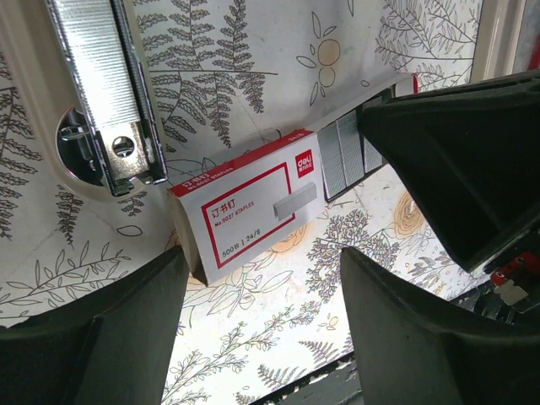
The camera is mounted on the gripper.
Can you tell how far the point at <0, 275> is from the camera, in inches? 4.5 inches
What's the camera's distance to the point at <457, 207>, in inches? 5.5 inches
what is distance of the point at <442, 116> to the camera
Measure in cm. 13.0 centimetres
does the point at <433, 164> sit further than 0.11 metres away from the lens Yep
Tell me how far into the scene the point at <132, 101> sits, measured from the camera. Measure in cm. 9.0 centimetres
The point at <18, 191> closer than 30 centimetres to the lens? Yep
